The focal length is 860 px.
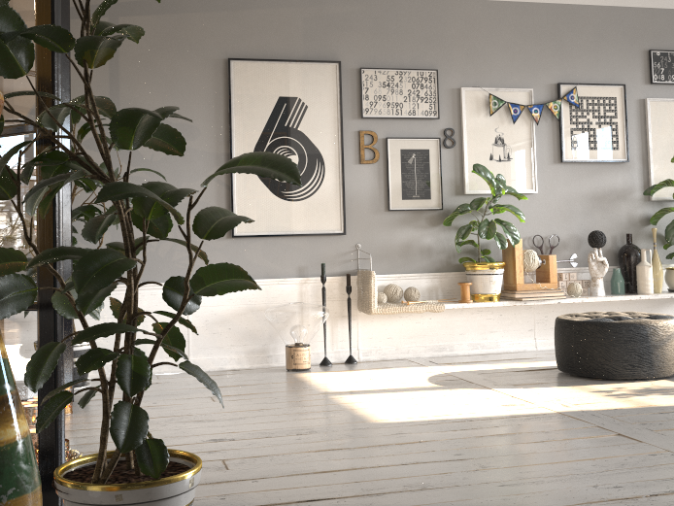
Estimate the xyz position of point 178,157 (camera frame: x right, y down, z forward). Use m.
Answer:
(-1.08, -0.64, 5.76)

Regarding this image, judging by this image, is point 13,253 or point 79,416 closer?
point 13,253

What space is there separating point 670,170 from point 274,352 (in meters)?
3.43

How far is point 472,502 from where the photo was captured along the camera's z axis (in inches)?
110

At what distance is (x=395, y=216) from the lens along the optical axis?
6187 mm

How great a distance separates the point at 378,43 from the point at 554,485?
155 inches

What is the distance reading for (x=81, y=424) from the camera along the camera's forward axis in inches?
162

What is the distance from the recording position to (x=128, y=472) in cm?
215

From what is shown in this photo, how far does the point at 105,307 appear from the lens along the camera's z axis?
5631 millimetres

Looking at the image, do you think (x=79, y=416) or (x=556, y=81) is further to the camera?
(x=556, y=81)

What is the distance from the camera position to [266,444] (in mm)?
3643

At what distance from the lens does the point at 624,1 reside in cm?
671

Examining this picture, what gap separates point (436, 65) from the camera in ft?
20.6

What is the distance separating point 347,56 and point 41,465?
13.6 feet

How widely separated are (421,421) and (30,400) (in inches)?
76.2

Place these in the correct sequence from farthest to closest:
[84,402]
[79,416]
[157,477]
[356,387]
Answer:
[356,387] → [79,416] → [84,402] → [157,477]

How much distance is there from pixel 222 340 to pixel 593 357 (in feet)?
7.82

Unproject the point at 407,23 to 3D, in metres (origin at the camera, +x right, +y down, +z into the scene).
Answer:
(0.52, -1.68, 6.21)

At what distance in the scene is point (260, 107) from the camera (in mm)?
5887

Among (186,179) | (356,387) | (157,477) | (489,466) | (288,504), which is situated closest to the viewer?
(157,477)

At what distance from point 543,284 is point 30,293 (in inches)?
183

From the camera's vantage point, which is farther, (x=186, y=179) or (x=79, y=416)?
(x=186, y=179)

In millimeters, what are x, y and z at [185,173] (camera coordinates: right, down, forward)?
(-1024, -540, 5772)
